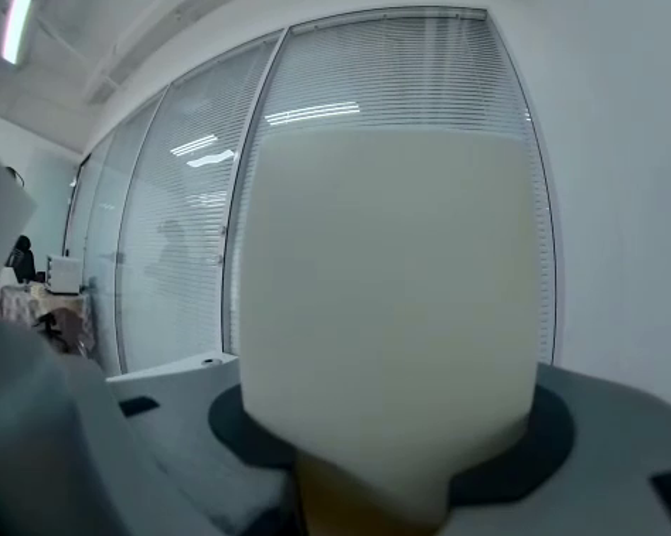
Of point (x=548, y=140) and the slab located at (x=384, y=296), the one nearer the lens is the slab located at (x=384, y=296).
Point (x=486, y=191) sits 1.9 inches from the camera.
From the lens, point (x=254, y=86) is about 33.5 inches away.
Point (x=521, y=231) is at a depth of 1.8 inches.
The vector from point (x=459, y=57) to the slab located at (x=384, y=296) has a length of 42.3 inches.
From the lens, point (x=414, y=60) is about 23.0 inches away.
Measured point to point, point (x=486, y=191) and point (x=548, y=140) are 32.1 inches apart.
